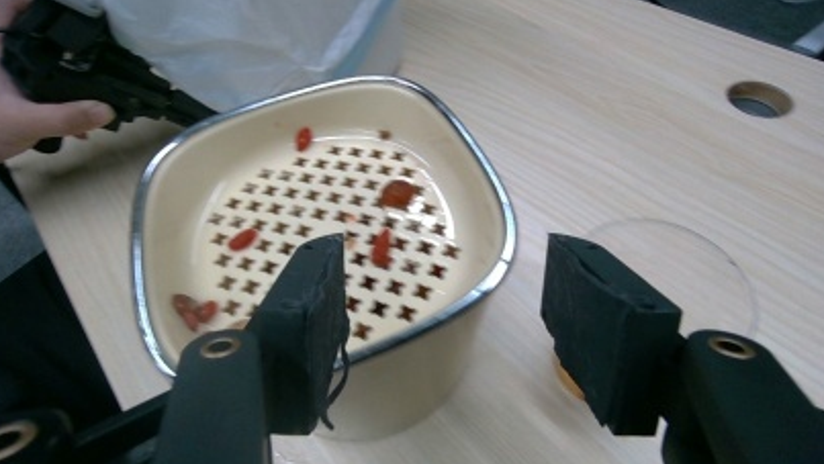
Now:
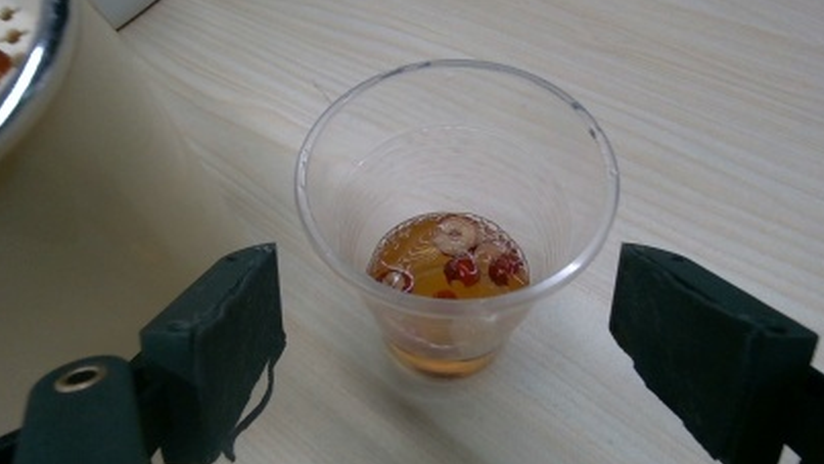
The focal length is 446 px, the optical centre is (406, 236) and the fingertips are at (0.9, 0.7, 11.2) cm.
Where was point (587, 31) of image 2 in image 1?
[716, 159]
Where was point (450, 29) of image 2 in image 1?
[604, 144]
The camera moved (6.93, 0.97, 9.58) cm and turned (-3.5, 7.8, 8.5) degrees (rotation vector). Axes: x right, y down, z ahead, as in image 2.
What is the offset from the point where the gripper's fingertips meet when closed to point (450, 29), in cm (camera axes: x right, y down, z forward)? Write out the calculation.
Match in image 1: (604, 144)
Lens distortion: small
Without the rotation = (604, 144) rotated by (3.5, -7.8, -8.5) degrees = (521, 97)
Parallax in x = 521 - 450 = 71 px
Pixels from centre = 521 - 406 = 115 px
Depth = (focal length · move right - pixels from centre · move ahead) / parallax = (446 · 6.93 - 115 · 9.58) / 71 = (3090.78 - 1101.7) / 71 = 1989.08 / 71 = 28.0 cm
Right of the camera = (x - centre x) · depth / focal length = (450 - 406) · 28.0 / 446 = 2.8 cm
Down from the camera = (y - centre y) · depth / focal length = (29 - 236) · 28.0 / 446 = -13.0 cm
From the fingertips = (right, down, depth) - fingertips = (2.8, -13.0, 28.0) - (0.9, 0.7, 11.2) = (1.9, -13.7, 16.8) cm
Is that point where the fingertips would close? no
